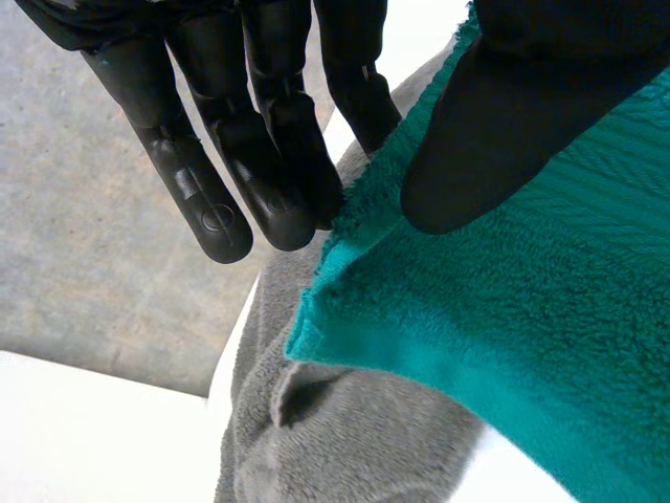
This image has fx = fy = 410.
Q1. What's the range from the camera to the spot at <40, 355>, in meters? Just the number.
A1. 0.535

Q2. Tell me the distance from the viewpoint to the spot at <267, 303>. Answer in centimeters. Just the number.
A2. 29.4

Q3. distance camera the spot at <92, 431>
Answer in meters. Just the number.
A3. 0.447

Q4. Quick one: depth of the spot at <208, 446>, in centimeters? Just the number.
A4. 50.4

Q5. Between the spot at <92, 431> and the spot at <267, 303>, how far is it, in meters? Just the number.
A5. 0.310

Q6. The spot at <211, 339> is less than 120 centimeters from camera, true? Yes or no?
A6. yes

